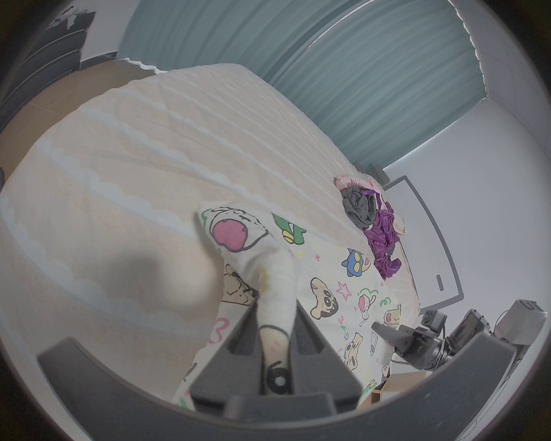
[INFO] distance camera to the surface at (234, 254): 9.3 cm
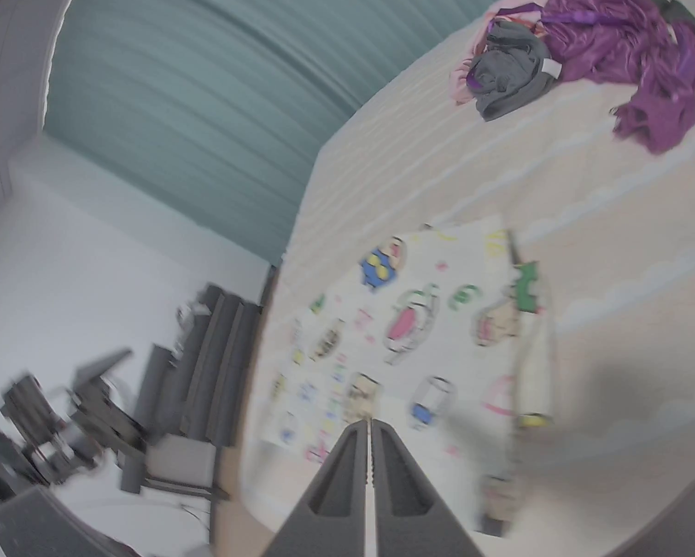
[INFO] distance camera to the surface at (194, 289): 184.8 cm
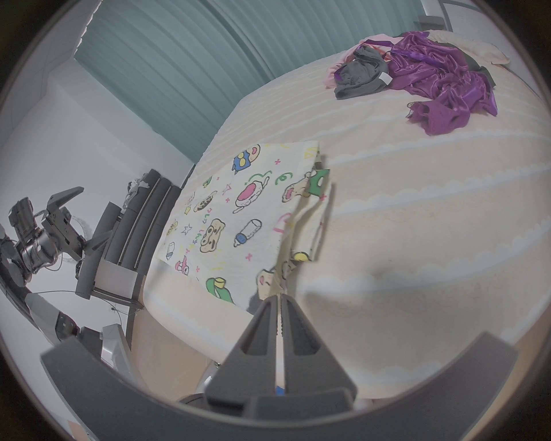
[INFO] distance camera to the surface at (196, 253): 16.6 cm
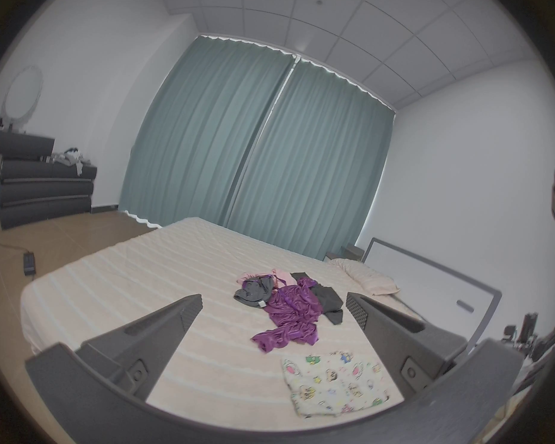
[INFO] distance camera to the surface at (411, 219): 127.2 cm
